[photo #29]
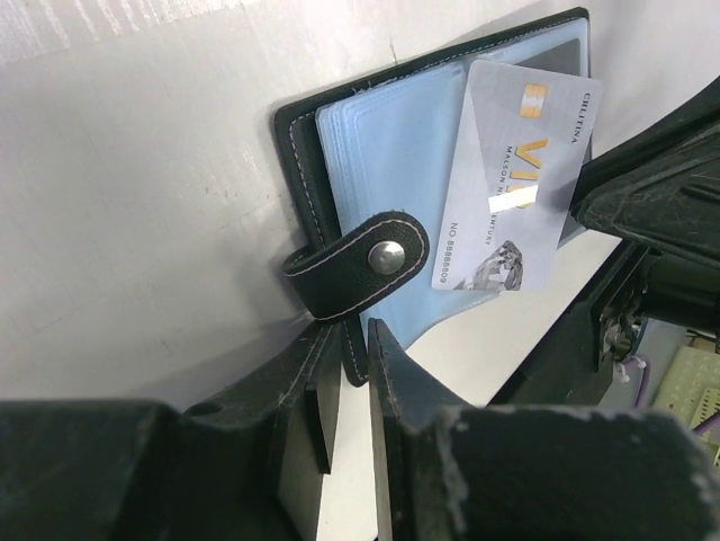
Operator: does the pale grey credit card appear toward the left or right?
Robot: right
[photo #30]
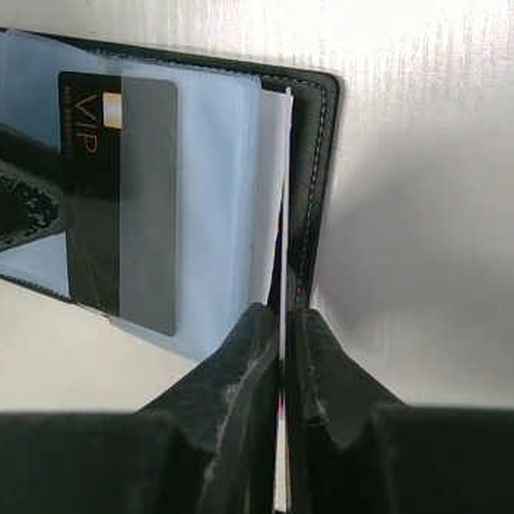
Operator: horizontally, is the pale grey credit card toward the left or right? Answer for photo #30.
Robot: left
